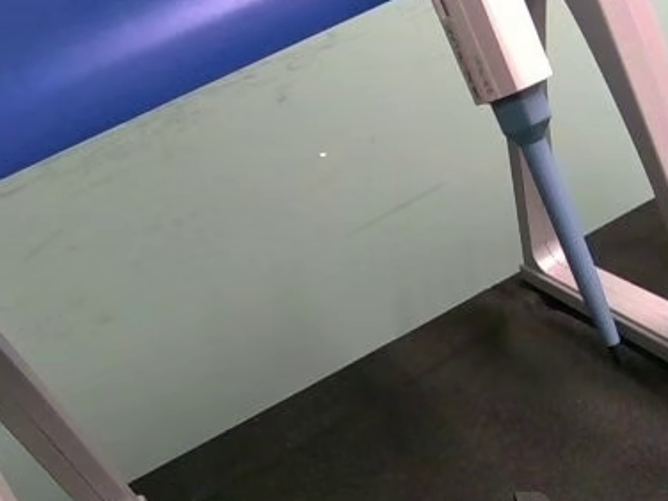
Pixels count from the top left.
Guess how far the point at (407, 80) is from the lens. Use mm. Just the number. 718
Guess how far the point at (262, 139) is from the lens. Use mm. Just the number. 685
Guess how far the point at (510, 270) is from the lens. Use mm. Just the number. 833
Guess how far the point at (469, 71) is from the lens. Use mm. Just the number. 232
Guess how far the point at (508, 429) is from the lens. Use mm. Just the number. 328
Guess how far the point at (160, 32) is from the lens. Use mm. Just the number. 230
